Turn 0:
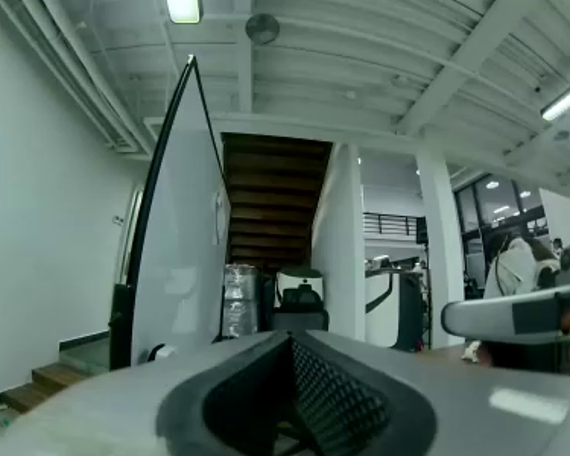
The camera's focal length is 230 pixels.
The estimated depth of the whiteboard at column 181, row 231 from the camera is 0.59 m.
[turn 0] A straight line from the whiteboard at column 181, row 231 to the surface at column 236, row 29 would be 1.44 m long.
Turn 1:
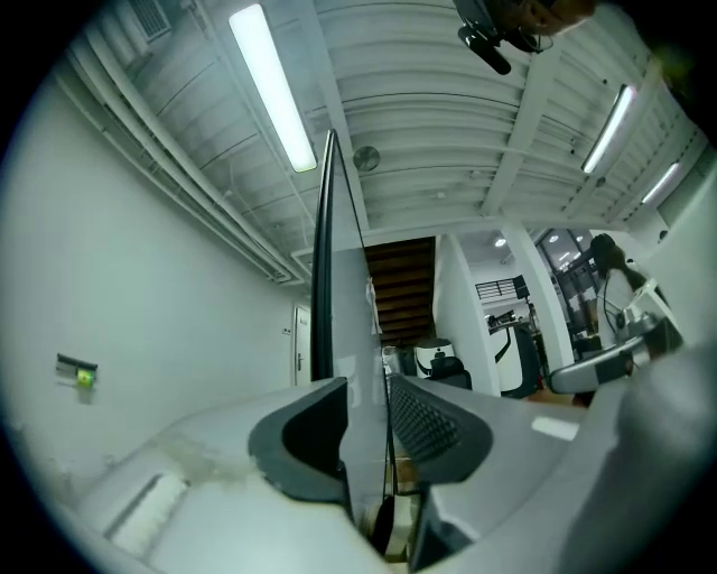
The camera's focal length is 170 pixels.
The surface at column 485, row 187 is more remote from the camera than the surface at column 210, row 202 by 0.44 m.
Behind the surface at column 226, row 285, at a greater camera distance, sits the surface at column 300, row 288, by 1.81 m.
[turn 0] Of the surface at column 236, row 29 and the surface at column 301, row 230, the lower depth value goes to the surface at column 236, row 29.
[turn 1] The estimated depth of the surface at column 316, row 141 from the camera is 1.19 m.
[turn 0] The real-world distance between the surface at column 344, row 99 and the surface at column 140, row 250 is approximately 2.24 m.
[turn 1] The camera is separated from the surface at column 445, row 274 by 2.37 m.
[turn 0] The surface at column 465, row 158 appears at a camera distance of 2.27 m.
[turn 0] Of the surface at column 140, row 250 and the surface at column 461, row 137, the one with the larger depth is the surface at column 461, row 137.
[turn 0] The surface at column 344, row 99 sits 2.00 m from the camera.
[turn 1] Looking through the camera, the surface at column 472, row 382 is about 1.71 m away.
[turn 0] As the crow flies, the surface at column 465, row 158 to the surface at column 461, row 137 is 0.28 m.
